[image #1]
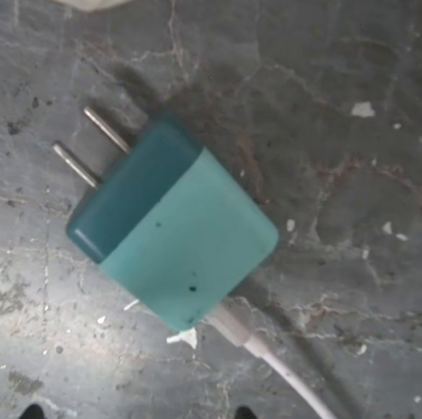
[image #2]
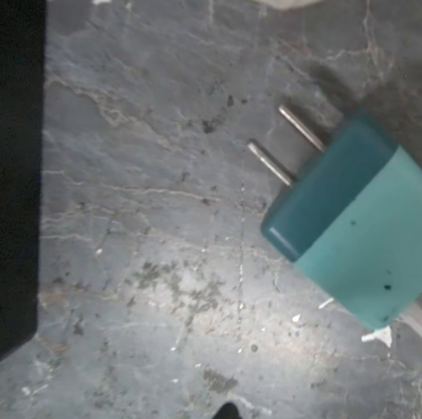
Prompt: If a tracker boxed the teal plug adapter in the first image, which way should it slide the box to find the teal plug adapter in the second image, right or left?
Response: right

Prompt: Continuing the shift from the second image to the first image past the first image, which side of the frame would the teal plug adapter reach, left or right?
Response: left

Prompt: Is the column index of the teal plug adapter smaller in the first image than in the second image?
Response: yes

